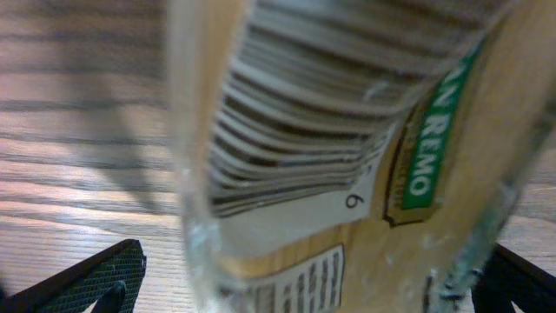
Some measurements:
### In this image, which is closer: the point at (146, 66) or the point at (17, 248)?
the point at (146, 66)

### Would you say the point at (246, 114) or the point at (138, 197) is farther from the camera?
the point at (138, 197)

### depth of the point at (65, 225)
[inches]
approximately 4.5in

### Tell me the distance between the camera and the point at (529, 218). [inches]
approximately 3.9in

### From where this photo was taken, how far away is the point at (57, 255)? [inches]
approximately 4.8in

